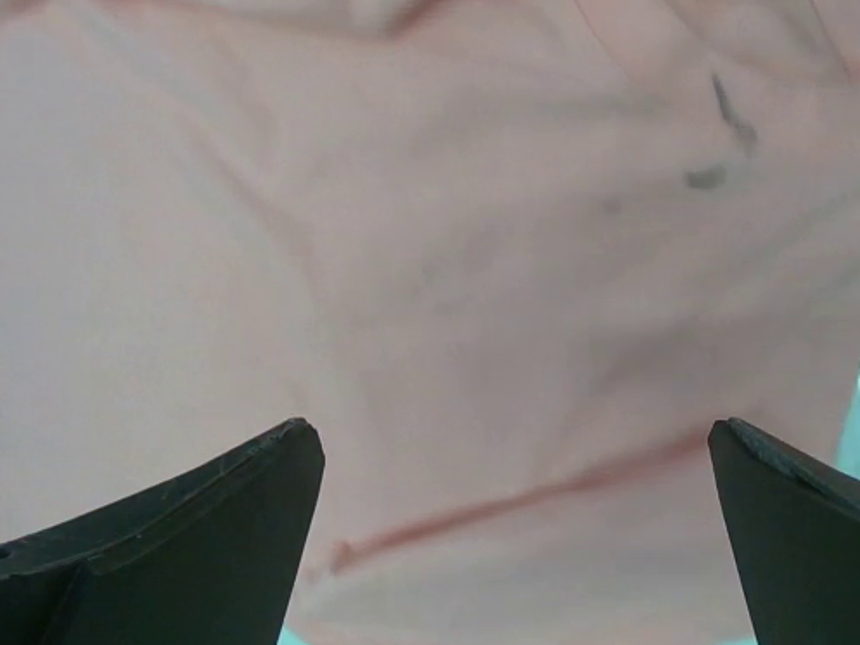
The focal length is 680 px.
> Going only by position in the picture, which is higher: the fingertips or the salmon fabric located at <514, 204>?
The salmon fabric located at <514, 204>
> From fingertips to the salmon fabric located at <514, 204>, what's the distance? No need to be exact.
About 4 inches
